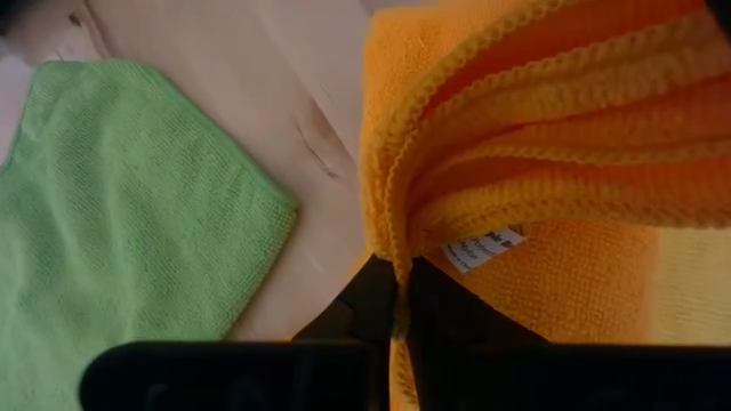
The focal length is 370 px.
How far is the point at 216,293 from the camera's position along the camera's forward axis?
0.579ft

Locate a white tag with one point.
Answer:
(482,248)

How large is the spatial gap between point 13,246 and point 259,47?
192 mm

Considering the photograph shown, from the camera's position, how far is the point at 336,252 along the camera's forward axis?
169 millimetres

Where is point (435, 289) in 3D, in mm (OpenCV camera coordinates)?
(14, 17, 80)

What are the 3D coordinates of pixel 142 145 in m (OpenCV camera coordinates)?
(-0.125, -0.035, 0.203)

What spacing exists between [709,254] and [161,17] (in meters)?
0.287

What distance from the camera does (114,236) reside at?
0.200 meters

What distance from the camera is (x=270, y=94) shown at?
0.621 ft

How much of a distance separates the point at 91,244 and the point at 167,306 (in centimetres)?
6.6

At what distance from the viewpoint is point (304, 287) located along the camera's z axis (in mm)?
172

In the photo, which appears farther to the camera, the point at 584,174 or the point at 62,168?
the point at 62,168

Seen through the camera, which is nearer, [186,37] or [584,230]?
[584,230]

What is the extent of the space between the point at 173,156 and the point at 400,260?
156 mm

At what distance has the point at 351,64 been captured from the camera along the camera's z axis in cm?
17.7

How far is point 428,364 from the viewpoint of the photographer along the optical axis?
7.7 cm

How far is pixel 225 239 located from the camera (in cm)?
18.1

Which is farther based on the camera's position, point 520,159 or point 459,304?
point 520,159
